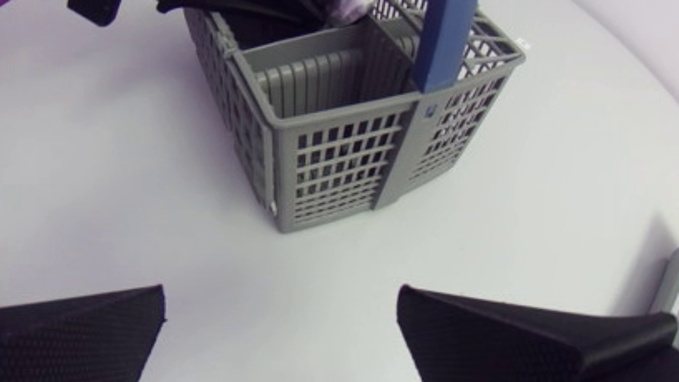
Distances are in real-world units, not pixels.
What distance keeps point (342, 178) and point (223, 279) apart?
3.90 inches

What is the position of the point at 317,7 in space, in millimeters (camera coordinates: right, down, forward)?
(-9, -103, 194)

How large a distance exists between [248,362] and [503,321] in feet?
0.595

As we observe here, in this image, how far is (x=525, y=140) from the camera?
315 mm

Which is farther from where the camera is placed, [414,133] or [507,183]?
[507,183]

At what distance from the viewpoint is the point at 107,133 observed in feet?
0.886

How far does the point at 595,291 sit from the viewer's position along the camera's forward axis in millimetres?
250

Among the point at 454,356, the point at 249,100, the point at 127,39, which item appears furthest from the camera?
the point at 127,39

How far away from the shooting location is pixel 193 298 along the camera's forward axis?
0.217 meters

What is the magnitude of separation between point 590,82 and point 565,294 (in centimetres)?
29.1

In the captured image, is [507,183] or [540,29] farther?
[540,29]

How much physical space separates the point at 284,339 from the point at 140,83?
0.838ft

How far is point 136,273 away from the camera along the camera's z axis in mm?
219

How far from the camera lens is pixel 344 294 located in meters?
0.230

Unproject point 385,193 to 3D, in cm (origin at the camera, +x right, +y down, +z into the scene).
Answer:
(3.0, 0.2, 24.0)

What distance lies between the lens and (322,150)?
0.178 m

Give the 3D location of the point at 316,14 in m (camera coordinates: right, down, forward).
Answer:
(-0.010, -0.096, 0.188)

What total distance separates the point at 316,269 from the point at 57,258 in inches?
7.40

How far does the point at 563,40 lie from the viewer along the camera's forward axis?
1.382ft

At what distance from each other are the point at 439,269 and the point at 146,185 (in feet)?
0.710

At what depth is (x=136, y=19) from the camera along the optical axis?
0.351 meters

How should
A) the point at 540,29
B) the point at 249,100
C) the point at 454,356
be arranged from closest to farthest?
the point at 454,356
the point at 249,100
the point at 540,29
